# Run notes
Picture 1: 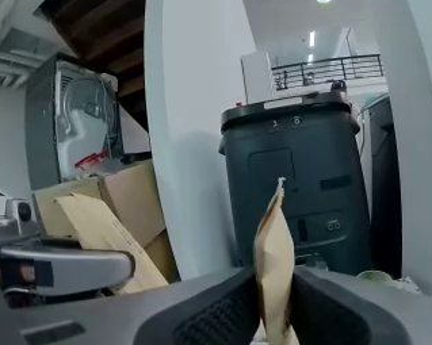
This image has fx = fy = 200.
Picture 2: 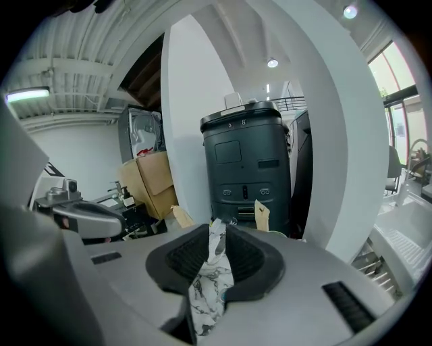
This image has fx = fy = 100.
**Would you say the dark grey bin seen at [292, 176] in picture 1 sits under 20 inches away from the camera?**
No

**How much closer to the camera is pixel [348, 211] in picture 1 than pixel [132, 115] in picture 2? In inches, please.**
15.3 inches

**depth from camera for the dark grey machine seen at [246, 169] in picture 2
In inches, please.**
22.1 inches

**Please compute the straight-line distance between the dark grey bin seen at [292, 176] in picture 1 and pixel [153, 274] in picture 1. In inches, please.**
23.5 inches

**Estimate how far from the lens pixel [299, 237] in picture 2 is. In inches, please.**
24.5 inches

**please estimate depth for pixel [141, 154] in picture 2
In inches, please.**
35.4 inches

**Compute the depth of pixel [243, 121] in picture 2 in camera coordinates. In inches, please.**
20.4 inches

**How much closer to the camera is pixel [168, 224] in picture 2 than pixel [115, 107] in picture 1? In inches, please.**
23.0 inches

